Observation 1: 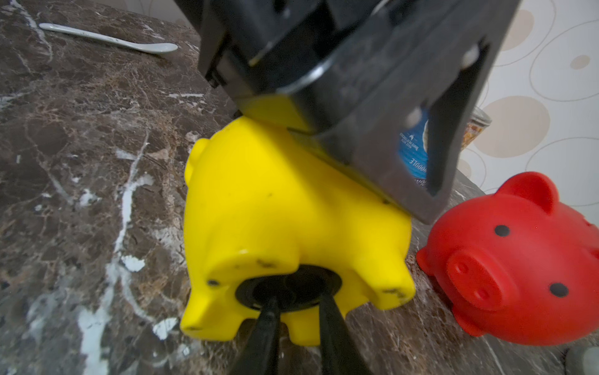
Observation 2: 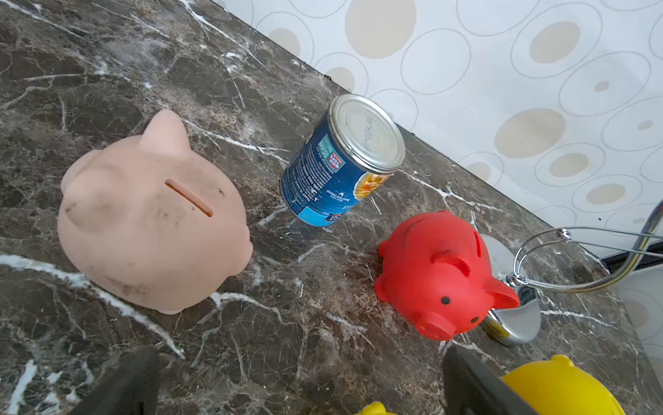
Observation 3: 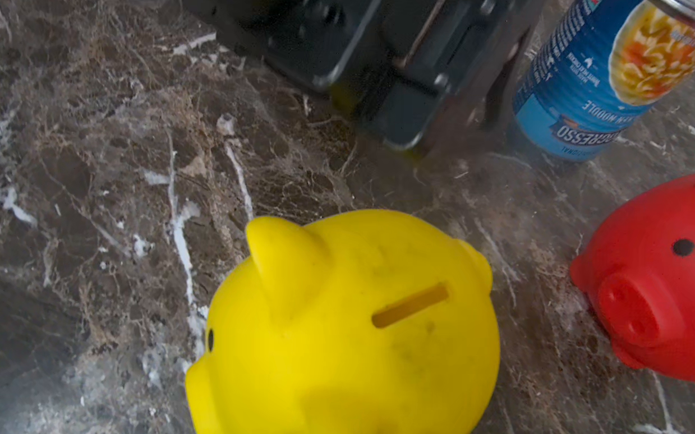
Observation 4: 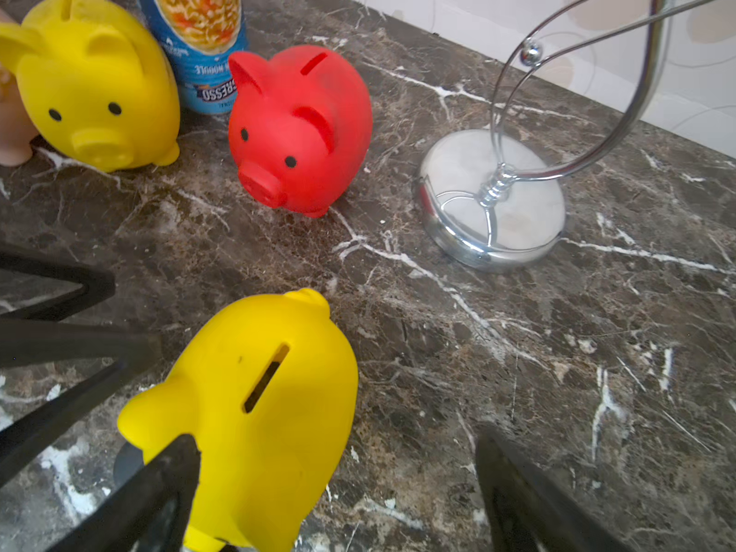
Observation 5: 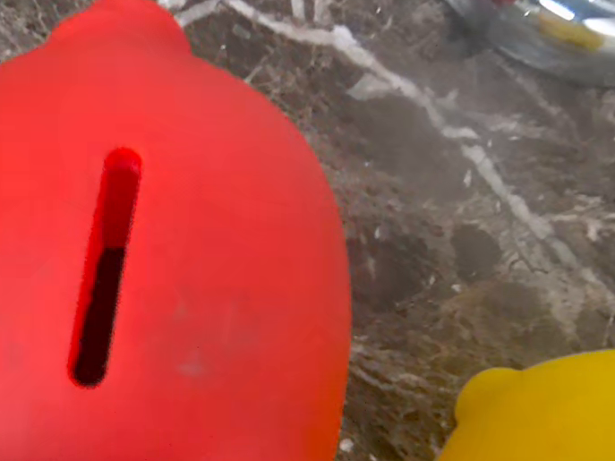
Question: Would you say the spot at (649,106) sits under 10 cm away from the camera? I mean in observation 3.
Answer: no

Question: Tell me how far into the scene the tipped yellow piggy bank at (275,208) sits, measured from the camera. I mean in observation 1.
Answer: 6.9 cm

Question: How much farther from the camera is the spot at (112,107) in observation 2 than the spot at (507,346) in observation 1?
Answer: 8.9 cm

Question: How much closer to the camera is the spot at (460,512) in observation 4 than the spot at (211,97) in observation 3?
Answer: 4.5 cm

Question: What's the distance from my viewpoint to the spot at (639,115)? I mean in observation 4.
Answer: 20.4 cm

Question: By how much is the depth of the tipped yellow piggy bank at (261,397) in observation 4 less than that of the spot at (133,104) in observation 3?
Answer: 11.6 cm

